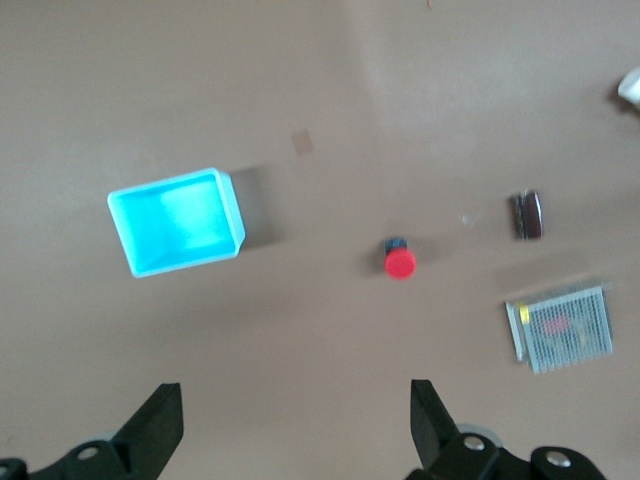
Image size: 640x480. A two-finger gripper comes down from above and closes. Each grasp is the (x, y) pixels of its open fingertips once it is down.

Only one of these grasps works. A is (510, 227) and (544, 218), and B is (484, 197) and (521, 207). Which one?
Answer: A

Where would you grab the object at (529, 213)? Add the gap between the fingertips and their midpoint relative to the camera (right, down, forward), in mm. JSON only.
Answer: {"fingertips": [[508, 218], [543, 210]], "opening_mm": 47, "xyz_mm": [274, -40, 519]}

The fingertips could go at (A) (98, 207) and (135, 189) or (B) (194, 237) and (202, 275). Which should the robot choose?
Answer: B

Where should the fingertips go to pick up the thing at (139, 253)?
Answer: [[191, 247], [197, 267]]

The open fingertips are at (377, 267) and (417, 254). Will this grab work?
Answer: Yes

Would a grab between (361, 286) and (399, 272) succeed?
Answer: No

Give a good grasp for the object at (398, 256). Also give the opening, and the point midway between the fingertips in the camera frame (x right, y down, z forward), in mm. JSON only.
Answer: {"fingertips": [[377, 269], [416, 247]], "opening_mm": 58, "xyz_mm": [95, 18, 500]}

